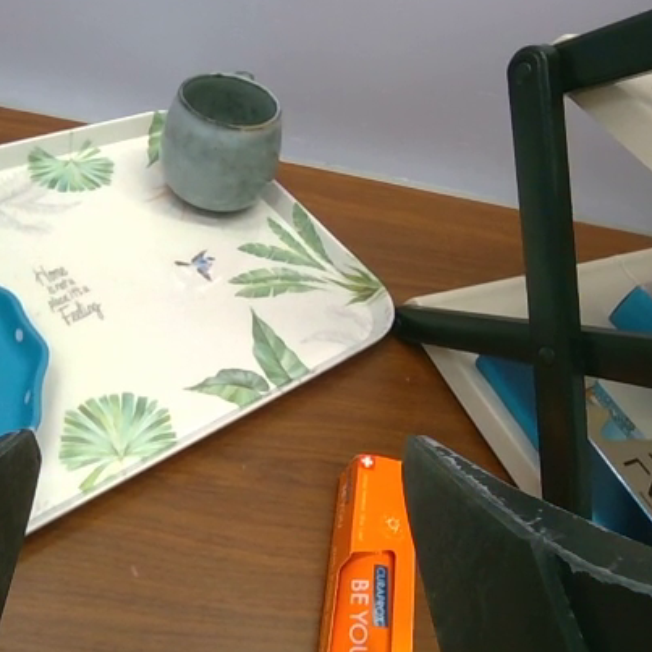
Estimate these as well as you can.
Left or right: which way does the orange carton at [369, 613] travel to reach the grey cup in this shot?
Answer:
left
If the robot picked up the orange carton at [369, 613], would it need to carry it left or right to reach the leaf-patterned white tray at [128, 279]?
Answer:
left
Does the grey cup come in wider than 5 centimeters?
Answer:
yes
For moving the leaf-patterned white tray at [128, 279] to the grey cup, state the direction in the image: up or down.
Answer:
up
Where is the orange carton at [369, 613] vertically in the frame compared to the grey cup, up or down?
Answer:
down
